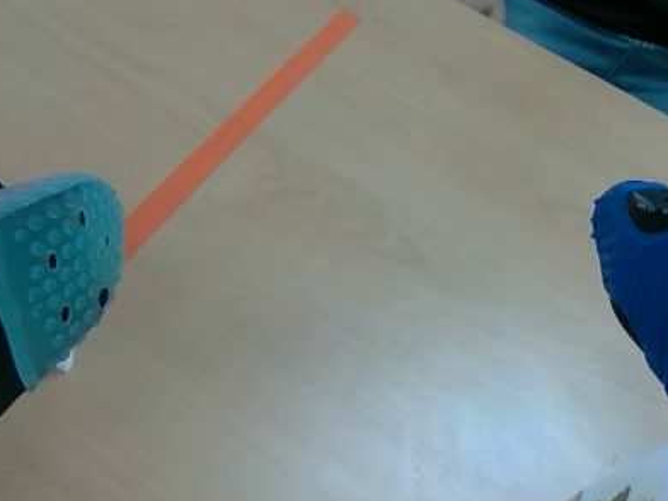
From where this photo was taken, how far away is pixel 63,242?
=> 0.109 metres
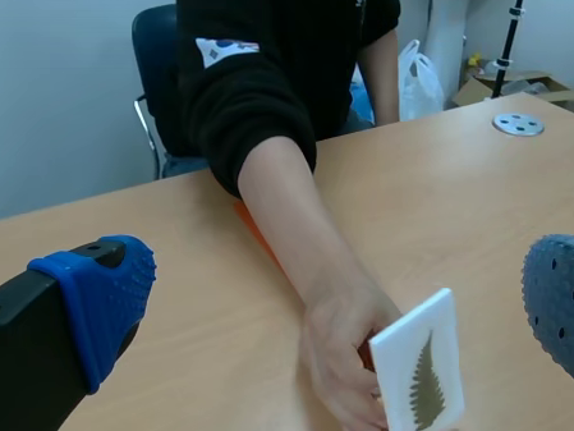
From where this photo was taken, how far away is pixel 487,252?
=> 0.517 metres
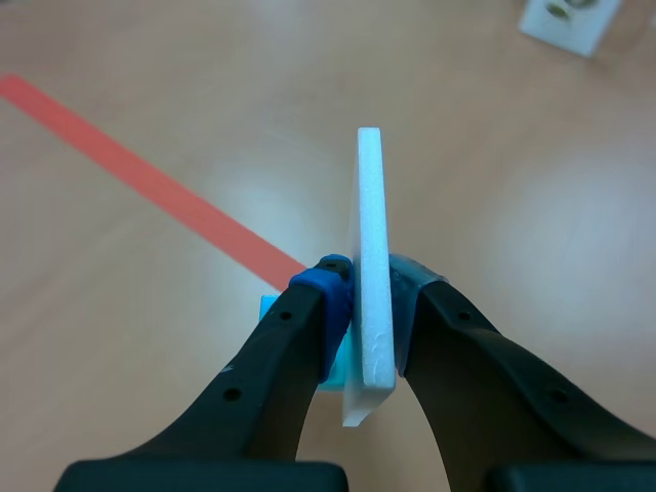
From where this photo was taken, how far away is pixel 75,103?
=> 0.277 metres
